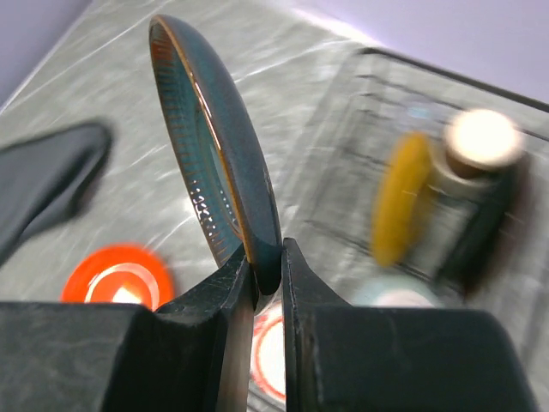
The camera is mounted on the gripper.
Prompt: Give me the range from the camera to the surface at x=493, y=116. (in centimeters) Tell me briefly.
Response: 34.4 centimetres or so.

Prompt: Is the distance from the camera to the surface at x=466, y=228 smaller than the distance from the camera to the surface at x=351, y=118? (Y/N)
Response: Y.

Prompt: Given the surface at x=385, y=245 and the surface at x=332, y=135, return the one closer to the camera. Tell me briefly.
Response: Should be the surface at x=385, y=245.

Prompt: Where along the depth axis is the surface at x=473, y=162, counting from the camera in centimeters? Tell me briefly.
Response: Roughly 33.6 centimetres.

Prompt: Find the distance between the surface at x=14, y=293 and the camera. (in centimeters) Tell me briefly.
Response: Its depth is about 45.8 centimetres.

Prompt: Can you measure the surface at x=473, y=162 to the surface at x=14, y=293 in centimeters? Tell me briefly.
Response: Looks like 59.6 centimetres.

